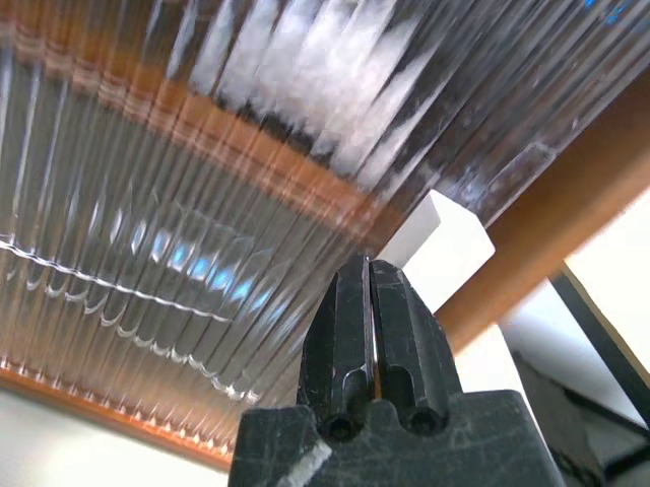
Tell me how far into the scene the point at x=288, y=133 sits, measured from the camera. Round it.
12 cm

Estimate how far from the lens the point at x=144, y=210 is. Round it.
14 cm

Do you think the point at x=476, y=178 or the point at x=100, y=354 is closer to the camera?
the point at x=476, y=178

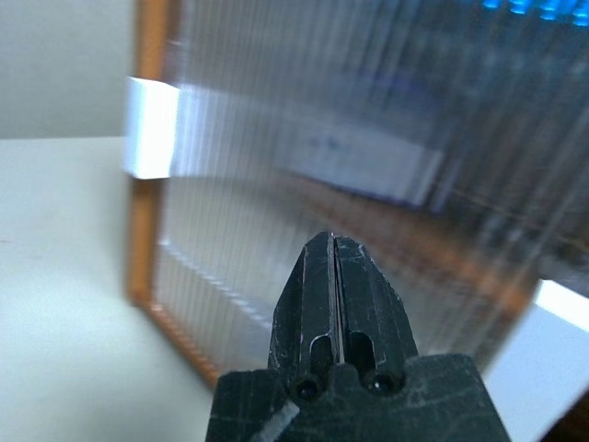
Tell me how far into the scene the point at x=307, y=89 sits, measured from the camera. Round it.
17 cm

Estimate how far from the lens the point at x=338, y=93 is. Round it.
16 cm

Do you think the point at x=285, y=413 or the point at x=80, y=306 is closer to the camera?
the point at x=285, y=413

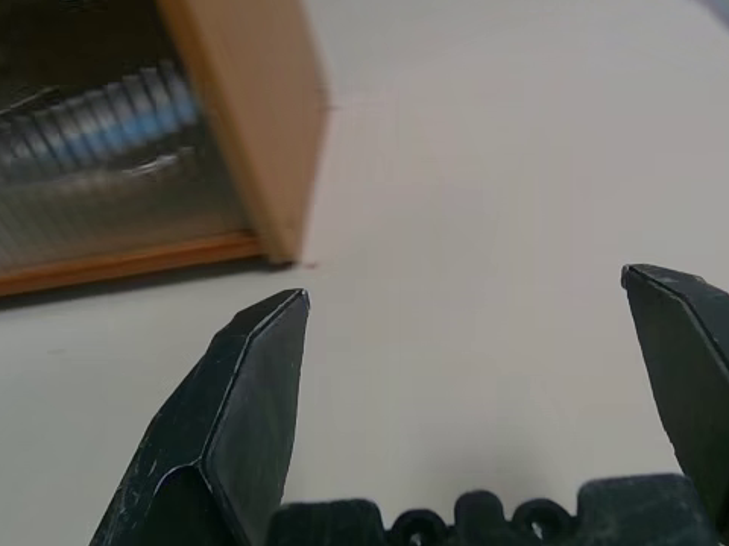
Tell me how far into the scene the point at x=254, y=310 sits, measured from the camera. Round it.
10 cm

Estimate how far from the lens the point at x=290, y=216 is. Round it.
27 cm

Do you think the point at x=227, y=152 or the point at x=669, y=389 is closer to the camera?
the point at x=669, y=389

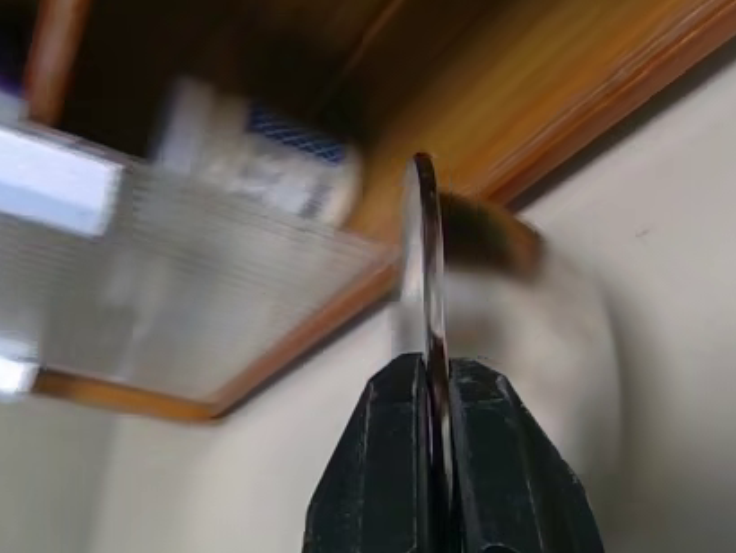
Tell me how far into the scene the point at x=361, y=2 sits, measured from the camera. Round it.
38 cm

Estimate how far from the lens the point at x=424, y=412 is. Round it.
9 cm

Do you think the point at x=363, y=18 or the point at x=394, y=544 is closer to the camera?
the point at x=394, y=544

